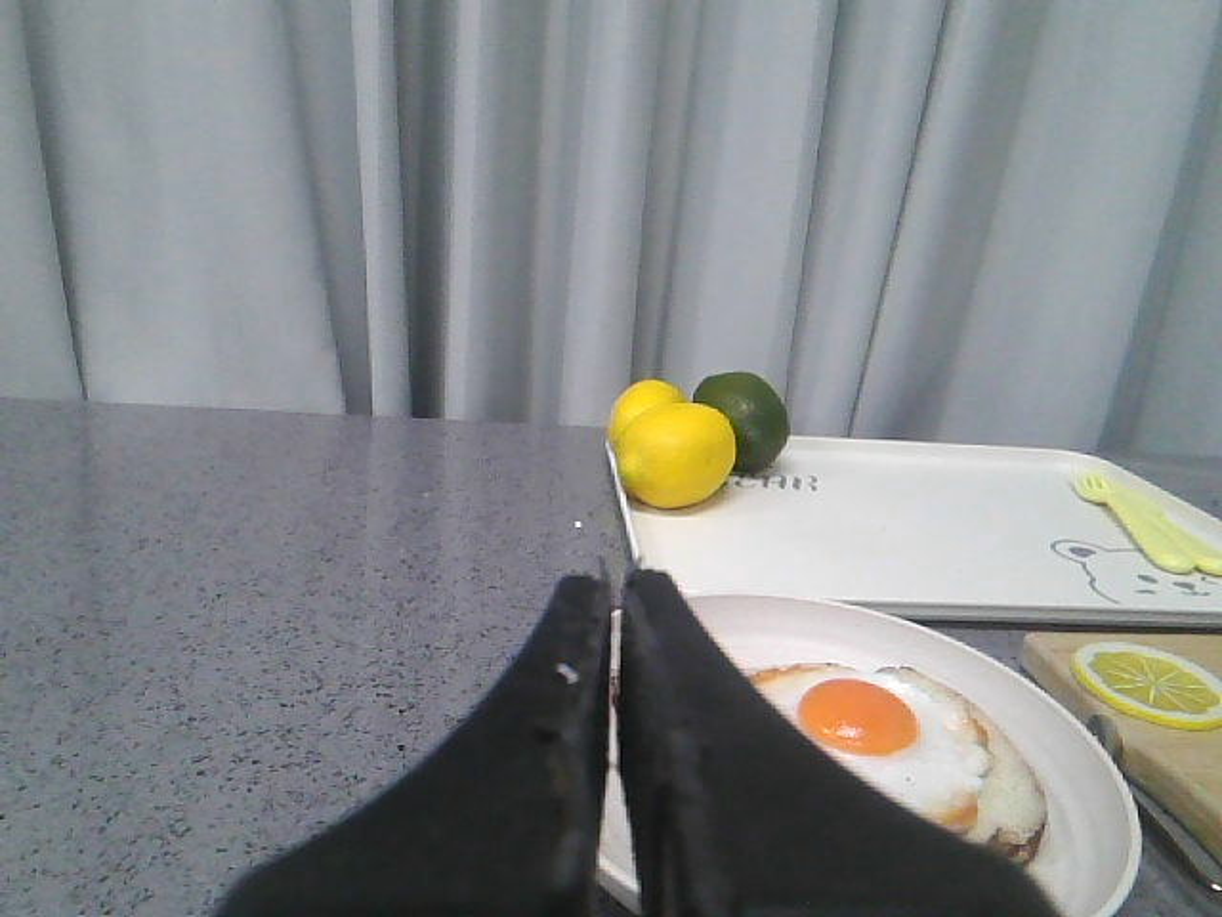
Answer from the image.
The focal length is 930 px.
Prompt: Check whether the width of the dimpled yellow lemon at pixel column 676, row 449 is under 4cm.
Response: Nope

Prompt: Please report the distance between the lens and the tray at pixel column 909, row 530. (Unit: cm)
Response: 57.3cm

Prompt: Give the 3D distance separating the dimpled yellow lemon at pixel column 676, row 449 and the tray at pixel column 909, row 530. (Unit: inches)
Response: 6.0in

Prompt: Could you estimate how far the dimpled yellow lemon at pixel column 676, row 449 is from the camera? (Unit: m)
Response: 0.550m

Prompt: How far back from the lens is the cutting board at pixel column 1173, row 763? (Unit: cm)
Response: 33.4cm

